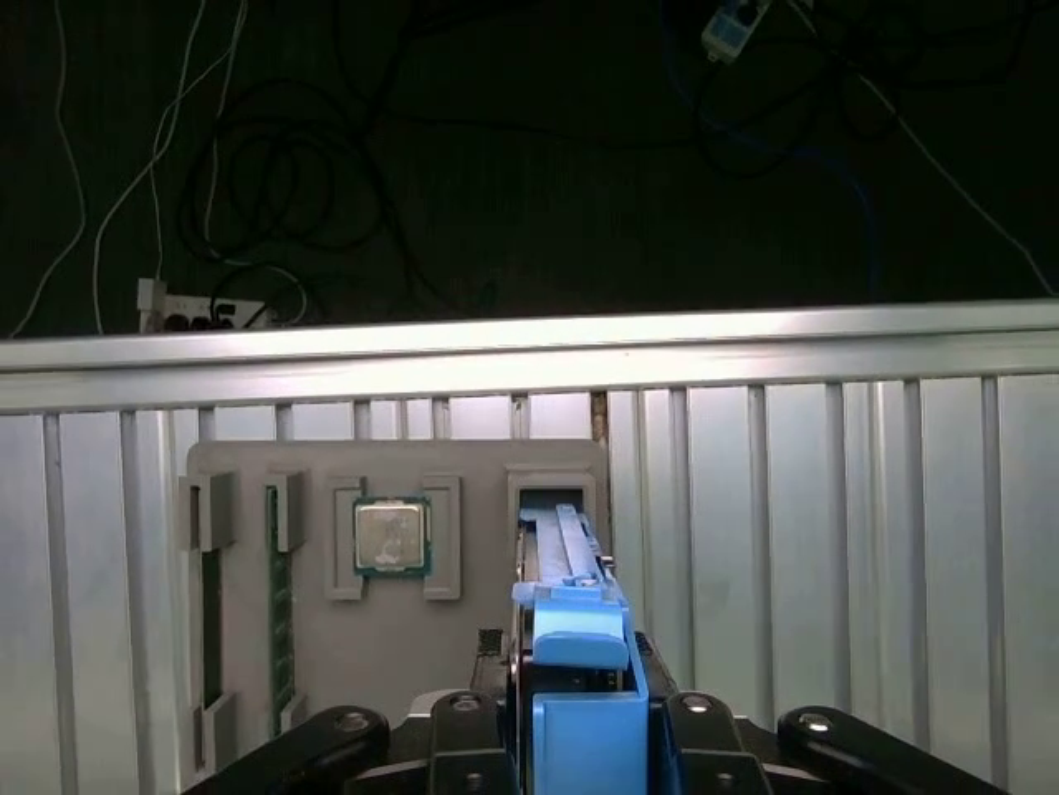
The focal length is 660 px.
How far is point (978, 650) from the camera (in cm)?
33.4
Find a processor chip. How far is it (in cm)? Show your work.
Location: (391, 545)
Opposite edges: (391, 499), (391, 573)
Apparent span = 573 - 499 = 74 px
True span ≈ 3.6 cm
Distance from the camera = focal length · true span / apparent span = 660 · 3.6 / 74 = 32.1 cm
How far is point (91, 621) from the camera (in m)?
0.33
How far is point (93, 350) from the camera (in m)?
0.33
